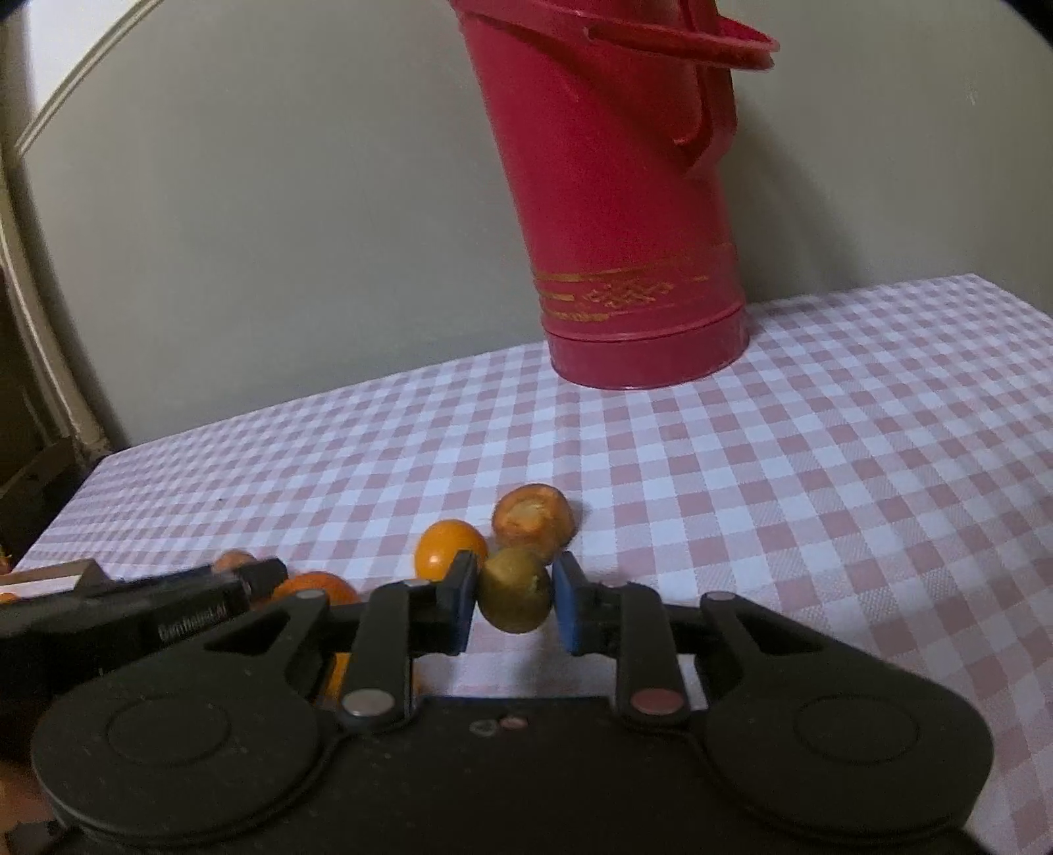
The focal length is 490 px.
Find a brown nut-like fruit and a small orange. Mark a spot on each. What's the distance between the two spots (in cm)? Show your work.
Brown nut-like fruit: pixel (535, 515), depth ≈ 19.6 cm
Small orange: pixel (444, 538), depth ≈ 19.1 cm
Gap across the image ≈ 3.7 cm
Depth gap = 19.6 - 19.1 = 0.5 cm
Straight-line distance = √(gap across the image² + depth gap²) = √(3.7² + 0.5²) = 3.7 cm
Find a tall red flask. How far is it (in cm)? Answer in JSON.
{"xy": [609, 99], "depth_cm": 20.9}
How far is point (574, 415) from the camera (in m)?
0.298
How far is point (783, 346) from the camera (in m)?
0.300
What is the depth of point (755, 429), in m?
0.236
